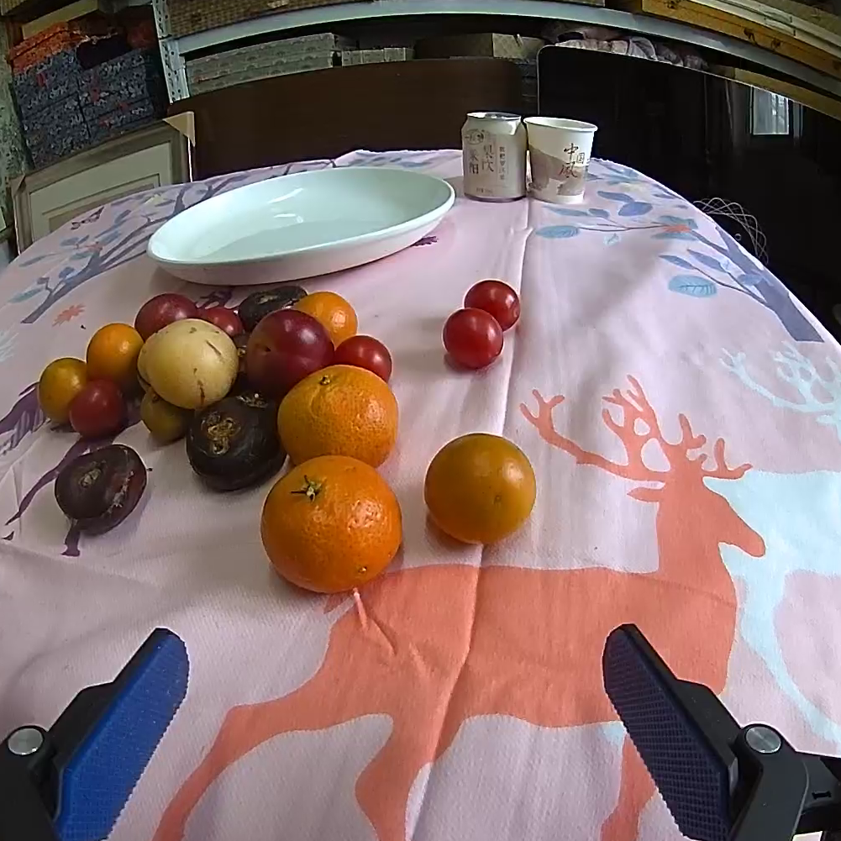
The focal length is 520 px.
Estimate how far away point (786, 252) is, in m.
1.138
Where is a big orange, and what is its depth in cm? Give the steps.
Position in the image: (332, 529)
Edges: (268, 555), (392, 493)
Apparent size = √((392 − 268)² + (555 − 493)²) = 139 px
Actual size ≈ 4.4 cm
Distance = focal length × actual size / apparent size = 520 × 4.4 / 139 = 16.5 cm
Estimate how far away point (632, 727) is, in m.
0.091
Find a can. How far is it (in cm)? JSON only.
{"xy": [490, 139], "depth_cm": 40.6}
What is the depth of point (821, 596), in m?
0.144
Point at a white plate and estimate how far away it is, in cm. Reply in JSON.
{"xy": [299, 226], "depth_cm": 42.0}
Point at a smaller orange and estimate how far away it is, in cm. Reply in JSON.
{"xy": [112, 351], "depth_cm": 23.9}
